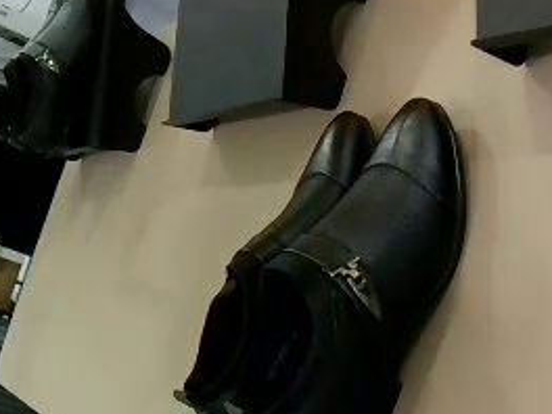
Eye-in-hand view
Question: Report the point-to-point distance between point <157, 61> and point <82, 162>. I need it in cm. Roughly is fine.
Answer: They're about 23 cm apart.

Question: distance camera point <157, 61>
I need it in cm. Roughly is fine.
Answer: Roughly 105 cm from the viewpoint.

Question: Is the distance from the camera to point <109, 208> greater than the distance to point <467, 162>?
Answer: yes

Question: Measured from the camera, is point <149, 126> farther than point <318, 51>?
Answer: yes

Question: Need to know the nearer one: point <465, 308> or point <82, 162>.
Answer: Point <465, 308>.

